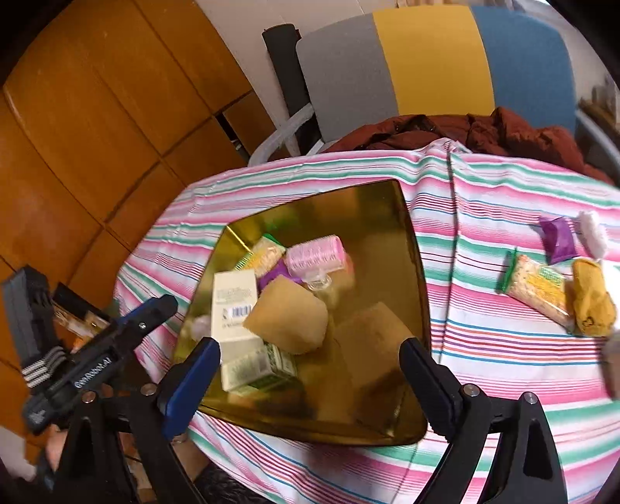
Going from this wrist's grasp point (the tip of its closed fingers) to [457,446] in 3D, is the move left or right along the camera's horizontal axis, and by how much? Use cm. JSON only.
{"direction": "right", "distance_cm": 4.1}

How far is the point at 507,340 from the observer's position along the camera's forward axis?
157mm

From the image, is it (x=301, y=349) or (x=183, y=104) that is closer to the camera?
(x=301, y=349)

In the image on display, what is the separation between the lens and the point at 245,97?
1.091 m

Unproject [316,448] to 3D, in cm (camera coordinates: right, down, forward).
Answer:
(0.7, 16.1, 17.4)

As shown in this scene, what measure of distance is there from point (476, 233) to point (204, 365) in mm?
294

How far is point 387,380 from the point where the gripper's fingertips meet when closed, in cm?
8.4

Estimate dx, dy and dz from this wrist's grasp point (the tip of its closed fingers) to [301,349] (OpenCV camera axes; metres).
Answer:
(-0.008, 0.037, 0.090)

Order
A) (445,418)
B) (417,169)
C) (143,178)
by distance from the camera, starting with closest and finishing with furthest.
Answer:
(445,418)
(417,169)
(143,178)

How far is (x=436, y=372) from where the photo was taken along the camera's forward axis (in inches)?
3.15

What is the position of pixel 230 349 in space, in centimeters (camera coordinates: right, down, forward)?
(-7.4, 7.3, 21.0)

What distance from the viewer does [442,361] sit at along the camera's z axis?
6.86 inches

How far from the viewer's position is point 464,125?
0.522 m

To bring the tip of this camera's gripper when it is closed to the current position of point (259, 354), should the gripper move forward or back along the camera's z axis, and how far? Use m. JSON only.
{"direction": "forward", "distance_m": 0.084}

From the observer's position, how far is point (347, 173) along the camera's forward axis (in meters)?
0.396

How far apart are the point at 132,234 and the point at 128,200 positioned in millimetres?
141

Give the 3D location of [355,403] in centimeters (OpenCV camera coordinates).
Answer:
(4.2, 11.8, 18.7)

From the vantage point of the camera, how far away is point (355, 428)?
17.3cm

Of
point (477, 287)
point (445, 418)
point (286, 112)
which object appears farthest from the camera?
point (286, 112)

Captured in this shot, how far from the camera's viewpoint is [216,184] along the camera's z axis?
2.179 feet

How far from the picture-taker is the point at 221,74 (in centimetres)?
91.7

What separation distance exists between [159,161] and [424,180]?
3.319 feet

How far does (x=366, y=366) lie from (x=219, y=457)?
0.676 feet

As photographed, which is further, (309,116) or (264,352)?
(309,116)

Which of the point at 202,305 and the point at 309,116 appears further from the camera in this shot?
the point at 309,116

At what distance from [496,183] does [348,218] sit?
0.239m

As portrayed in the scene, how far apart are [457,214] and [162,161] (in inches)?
42.35
